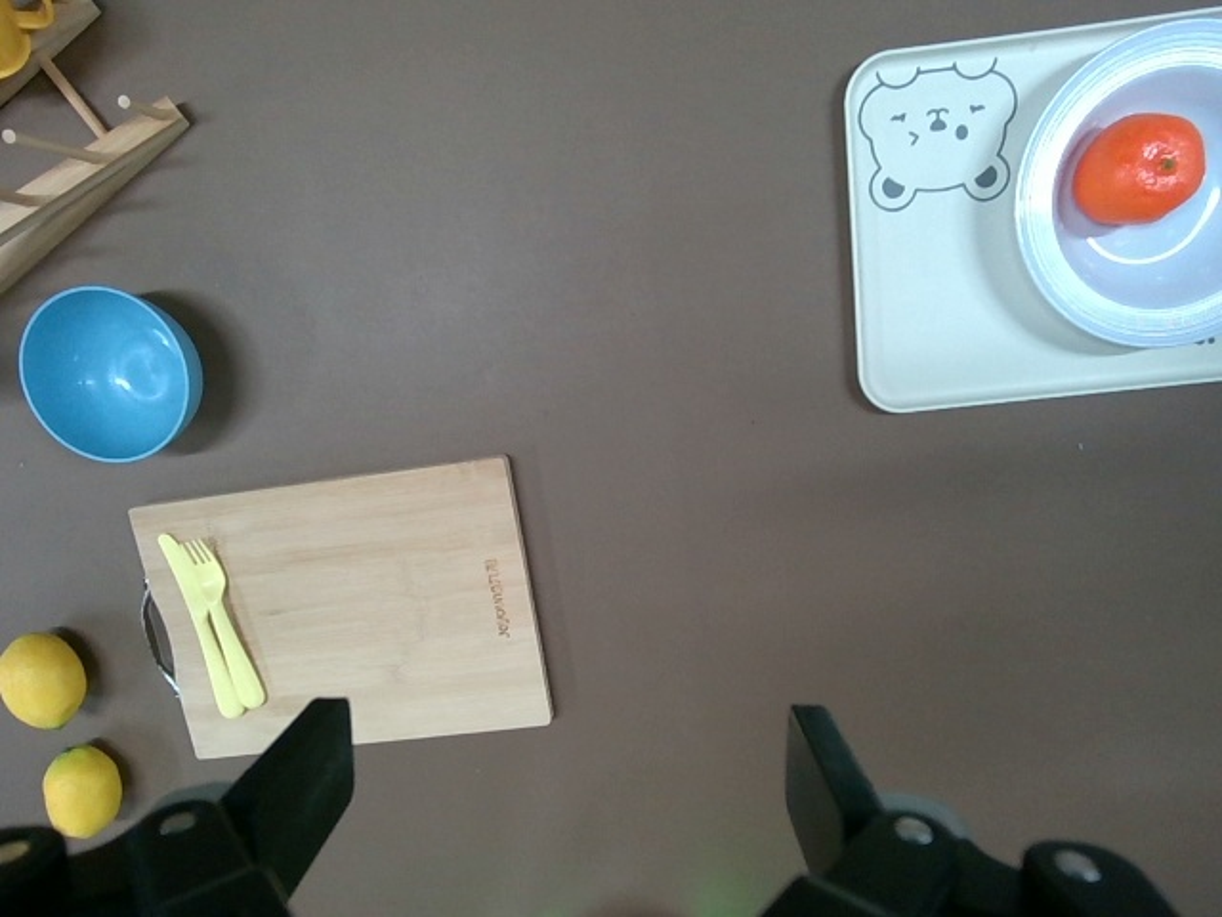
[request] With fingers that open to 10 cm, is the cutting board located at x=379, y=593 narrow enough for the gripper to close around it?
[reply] No.
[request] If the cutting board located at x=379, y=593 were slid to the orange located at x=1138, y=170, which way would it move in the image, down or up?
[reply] Up.
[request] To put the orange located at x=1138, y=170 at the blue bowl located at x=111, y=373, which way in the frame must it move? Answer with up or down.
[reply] Down.
